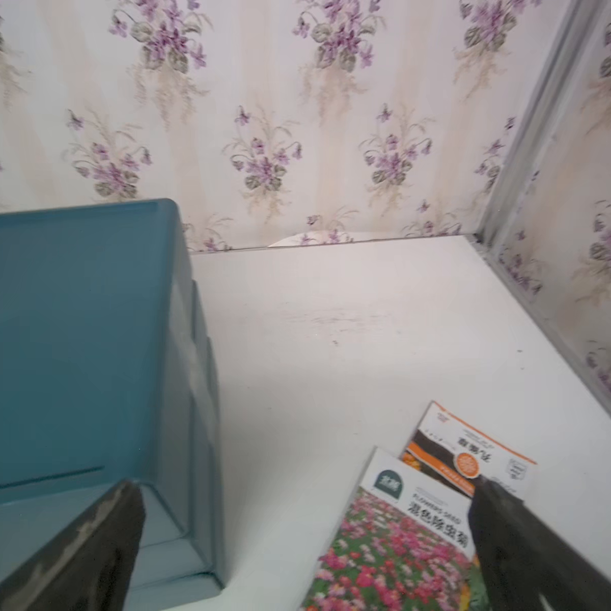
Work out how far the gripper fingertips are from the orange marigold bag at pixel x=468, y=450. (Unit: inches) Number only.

13

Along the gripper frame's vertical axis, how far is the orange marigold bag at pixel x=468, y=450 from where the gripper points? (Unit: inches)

down 8

